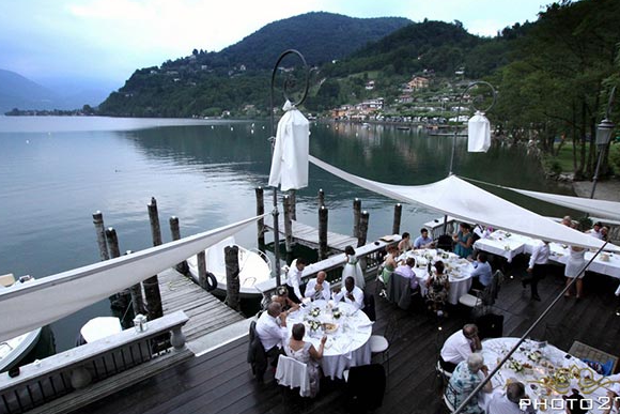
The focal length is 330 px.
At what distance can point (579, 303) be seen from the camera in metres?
7.75

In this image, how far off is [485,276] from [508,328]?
3.71ft

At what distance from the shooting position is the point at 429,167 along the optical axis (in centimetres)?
4177

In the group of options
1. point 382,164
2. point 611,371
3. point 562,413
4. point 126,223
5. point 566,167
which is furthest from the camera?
point 382,164

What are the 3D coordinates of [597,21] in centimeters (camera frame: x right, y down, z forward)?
(2076, -1339, 2399)

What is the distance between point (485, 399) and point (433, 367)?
56.0 inches

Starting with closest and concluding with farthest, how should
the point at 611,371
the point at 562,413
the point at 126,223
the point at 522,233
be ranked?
the point at 562,413 → the point at 611,371 → the point at 522,233 → the point at 126,223

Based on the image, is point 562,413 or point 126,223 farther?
point 126,223

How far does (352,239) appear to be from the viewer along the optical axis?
1770 cm

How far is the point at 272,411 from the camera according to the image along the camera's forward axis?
4.77 m

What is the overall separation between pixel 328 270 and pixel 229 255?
4303 mm

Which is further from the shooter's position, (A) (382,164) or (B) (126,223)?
(A) (382,164)

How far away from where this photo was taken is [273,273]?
53.3 feet

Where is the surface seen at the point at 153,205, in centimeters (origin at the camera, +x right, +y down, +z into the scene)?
(-722, -5, 1514)

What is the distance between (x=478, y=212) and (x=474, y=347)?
3.01 meters

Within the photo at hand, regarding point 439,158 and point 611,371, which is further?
point 439,158

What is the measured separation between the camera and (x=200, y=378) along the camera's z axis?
17.7 feet

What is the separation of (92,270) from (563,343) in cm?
816

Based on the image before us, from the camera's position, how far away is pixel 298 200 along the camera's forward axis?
97.9 ft

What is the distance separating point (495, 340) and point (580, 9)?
3254 centimetres

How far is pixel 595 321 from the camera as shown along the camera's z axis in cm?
706

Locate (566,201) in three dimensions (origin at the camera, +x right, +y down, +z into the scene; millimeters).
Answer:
(6203, -131, 8003)

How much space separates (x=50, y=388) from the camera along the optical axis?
15.8 feet
